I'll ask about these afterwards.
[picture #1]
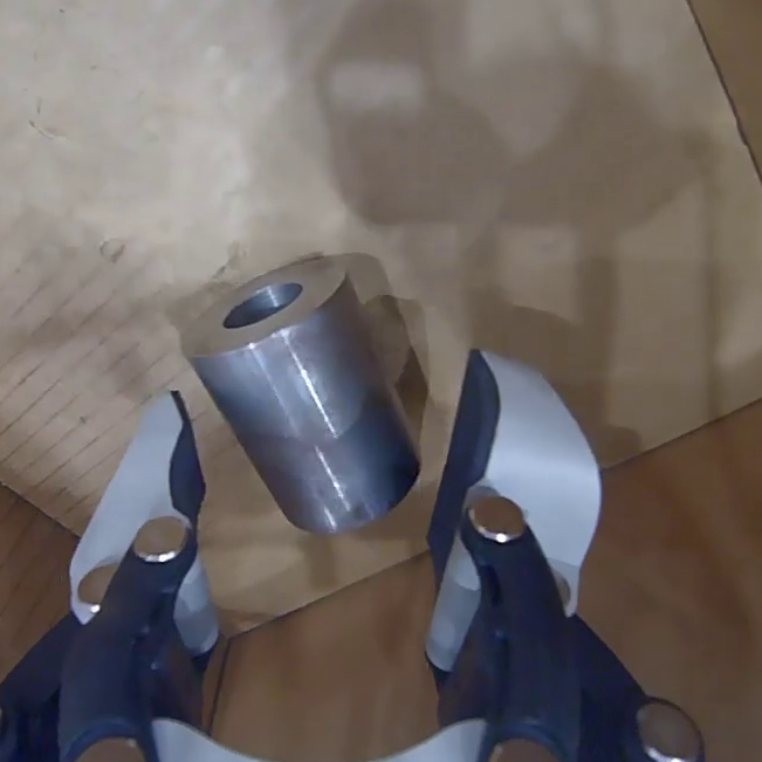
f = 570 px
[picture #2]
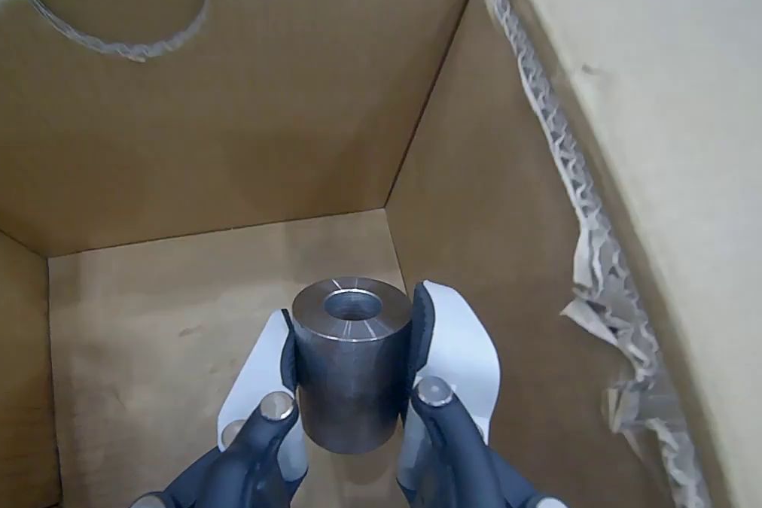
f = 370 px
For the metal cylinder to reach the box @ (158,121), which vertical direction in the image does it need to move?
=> up
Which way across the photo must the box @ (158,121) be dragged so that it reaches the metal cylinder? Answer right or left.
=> right
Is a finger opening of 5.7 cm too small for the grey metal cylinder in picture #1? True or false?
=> false
